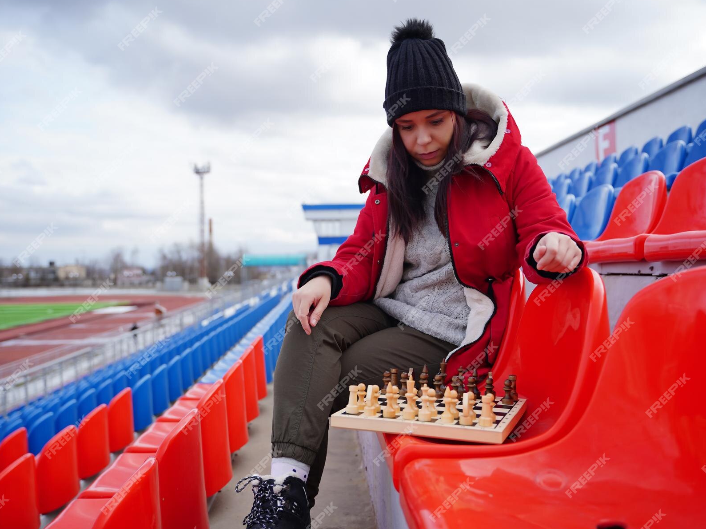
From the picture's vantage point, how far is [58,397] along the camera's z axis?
6.59 metres

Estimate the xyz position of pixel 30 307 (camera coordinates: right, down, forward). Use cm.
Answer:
(-2532, 335, 4200)

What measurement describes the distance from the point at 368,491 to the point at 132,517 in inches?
47.0

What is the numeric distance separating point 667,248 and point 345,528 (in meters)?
1.54

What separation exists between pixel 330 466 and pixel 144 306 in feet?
137

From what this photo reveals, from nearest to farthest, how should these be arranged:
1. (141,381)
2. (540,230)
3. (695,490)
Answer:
(695,490) → (540,230) → (141,381)

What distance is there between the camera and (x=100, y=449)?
382 cm

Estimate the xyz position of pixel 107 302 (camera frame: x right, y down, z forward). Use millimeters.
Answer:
(-21582, 3280, 46866)

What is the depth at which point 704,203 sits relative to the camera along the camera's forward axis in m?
2.17

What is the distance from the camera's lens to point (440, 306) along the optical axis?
1646 millimetres

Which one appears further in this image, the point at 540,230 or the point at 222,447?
the point at 222,447

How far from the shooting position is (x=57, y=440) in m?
3.44

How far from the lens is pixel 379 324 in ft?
5.67

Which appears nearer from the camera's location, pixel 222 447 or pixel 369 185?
pixel 369 185

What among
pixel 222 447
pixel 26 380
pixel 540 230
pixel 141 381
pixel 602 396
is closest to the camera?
pixel 602 396

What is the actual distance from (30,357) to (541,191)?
21.6 metres

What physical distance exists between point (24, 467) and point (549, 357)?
2949 mm

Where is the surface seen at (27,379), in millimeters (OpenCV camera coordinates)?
(-5012, 1772, 8257)

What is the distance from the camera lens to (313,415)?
4.48 ft

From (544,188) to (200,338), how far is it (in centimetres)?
762

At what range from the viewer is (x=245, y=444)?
3006 millimetres

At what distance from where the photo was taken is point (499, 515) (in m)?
0.83

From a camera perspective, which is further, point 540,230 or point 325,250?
point 325,250
